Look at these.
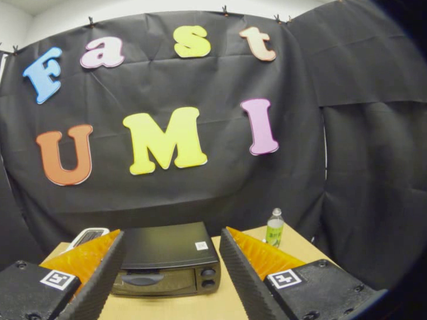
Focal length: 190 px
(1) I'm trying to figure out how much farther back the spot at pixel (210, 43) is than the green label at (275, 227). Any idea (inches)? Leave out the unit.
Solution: 7.9
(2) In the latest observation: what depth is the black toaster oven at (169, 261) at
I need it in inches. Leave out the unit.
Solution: 15.9
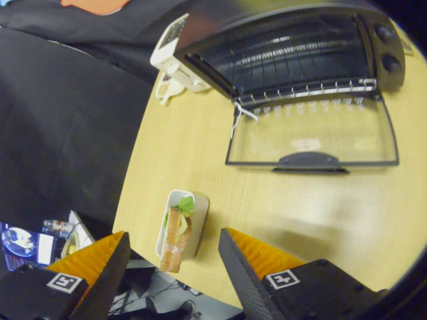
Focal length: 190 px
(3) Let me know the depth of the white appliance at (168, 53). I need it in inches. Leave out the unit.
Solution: 12.1
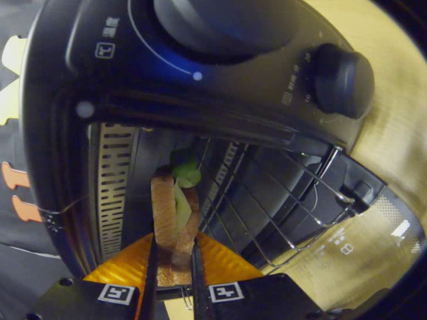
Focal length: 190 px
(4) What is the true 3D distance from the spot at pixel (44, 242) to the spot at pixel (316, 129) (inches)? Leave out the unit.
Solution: 39.7
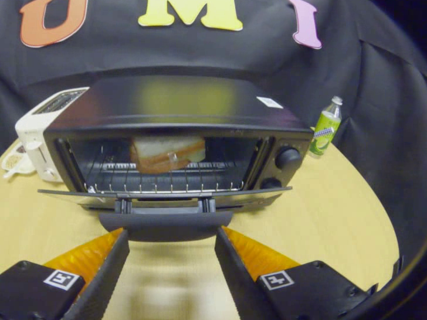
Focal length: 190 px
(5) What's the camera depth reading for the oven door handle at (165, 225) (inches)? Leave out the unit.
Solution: 5.5
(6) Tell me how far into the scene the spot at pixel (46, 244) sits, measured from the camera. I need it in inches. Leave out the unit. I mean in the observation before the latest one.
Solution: 20.2
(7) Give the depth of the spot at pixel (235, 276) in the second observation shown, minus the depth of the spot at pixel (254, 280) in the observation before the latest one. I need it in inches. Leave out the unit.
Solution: 1.2
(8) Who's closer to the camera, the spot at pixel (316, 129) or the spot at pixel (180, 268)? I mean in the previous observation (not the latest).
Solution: spot at pixel (316, 129)
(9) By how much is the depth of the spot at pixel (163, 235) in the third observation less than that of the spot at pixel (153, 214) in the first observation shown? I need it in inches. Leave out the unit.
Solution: 26.1
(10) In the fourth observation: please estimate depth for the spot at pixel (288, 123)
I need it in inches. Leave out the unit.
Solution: 8.4
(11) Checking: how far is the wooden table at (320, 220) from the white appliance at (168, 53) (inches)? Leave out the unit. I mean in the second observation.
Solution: 16.6
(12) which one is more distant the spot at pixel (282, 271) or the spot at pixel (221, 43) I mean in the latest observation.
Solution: spot at pixel (221, 43)
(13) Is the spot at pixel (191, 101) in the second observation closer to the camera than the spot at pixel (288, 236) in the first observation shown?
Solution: yes
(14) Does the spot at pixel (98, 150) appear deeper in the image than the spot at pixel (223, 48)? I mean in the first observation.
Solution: no
